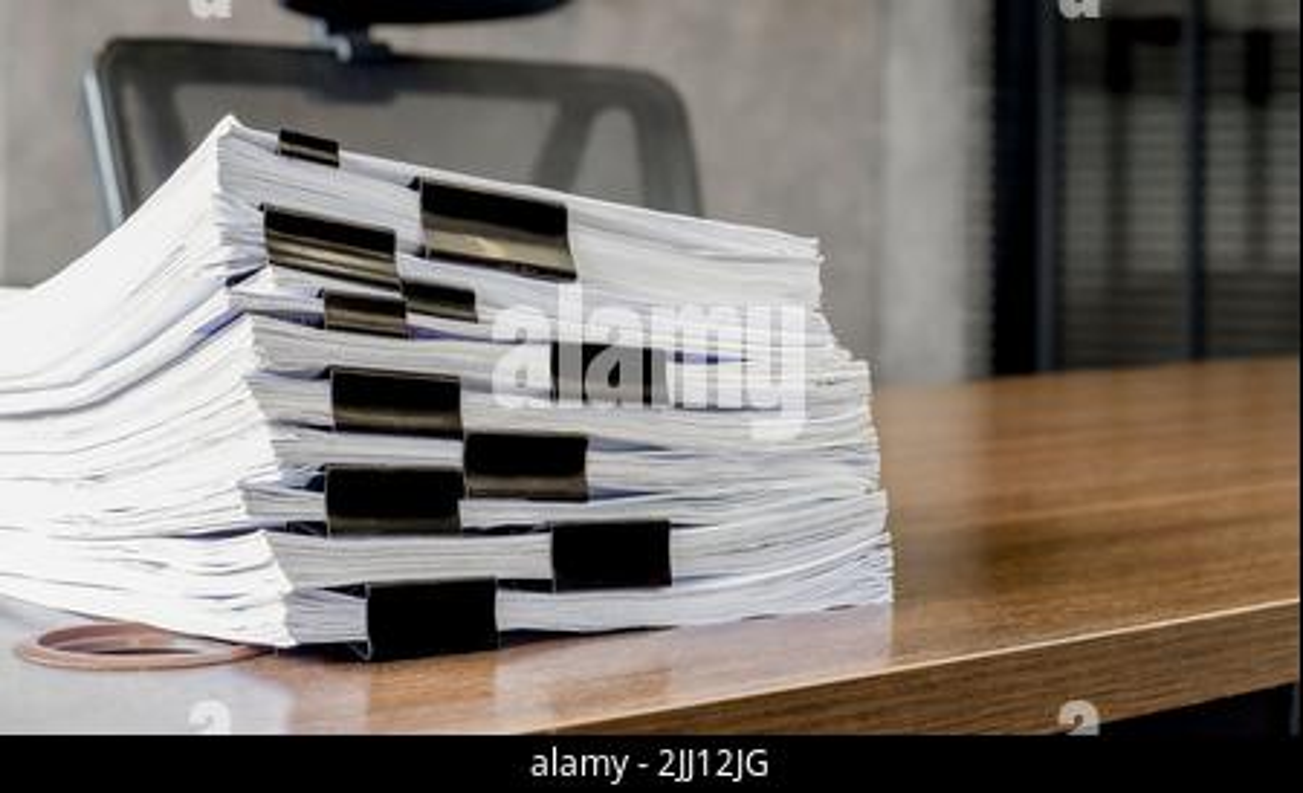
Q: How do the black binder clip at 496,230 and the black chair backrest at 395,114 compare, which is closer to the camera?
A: black binder clip
